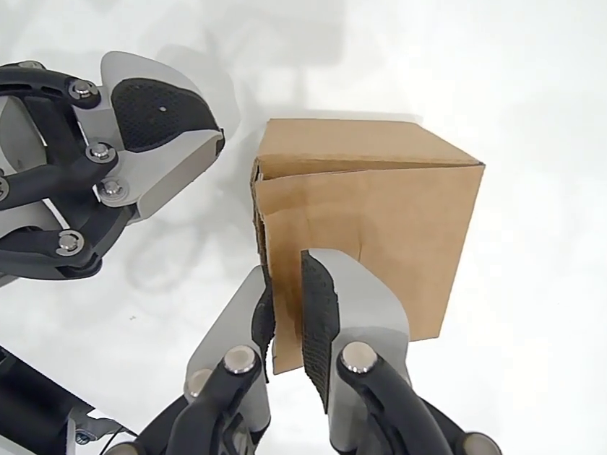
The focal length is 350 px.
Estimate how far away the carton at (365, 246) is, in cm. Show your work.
Actual size ≈ 7.9 cm
Edge pixels: (258, 246), (463, 246)
Size in the image = 463 - 258 = 205 px
Distance from the camera = focal length × actual size / size in the image = 350 × 7.9 / 205 = 13.5 cm
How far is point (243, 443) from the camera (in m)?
0.08
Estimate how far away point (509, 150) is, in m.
0.19
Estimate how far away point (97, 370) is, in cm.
30.6
